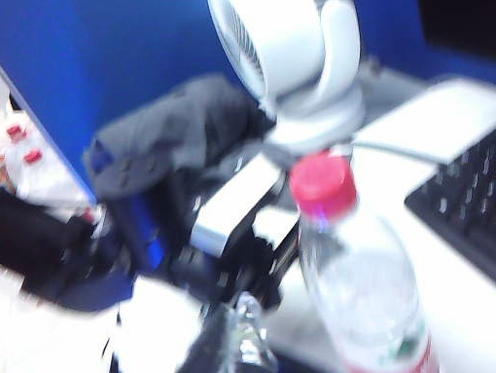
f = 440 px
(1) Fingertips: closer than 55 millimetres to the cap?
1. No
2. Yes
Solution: 1.
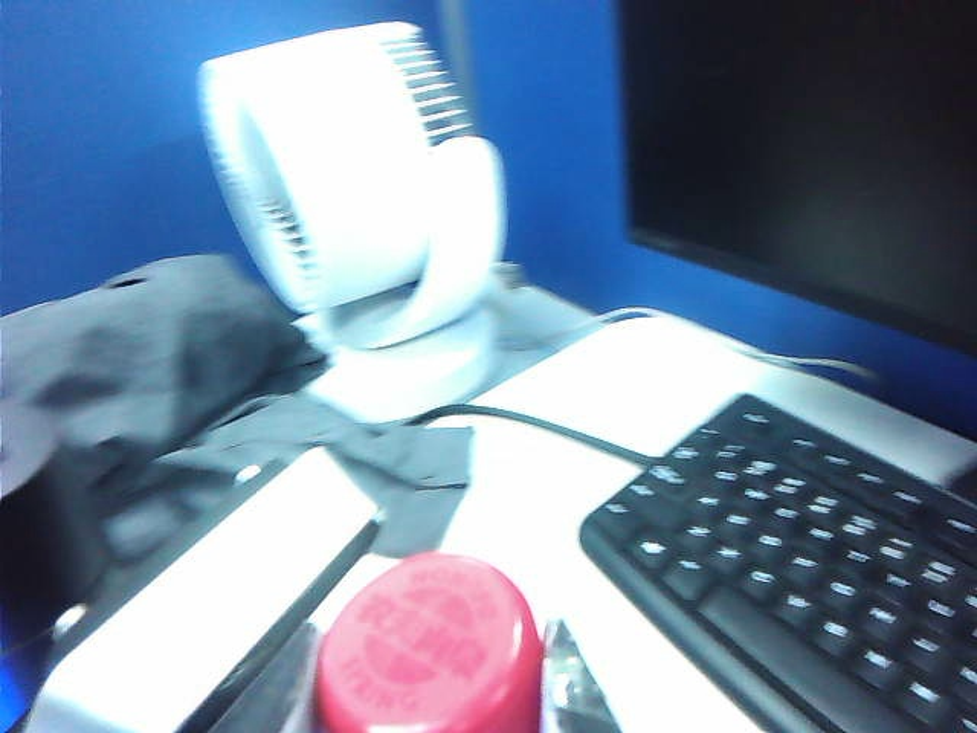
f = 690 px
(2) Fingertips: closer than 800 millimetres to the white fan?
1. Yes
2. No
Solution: 1.
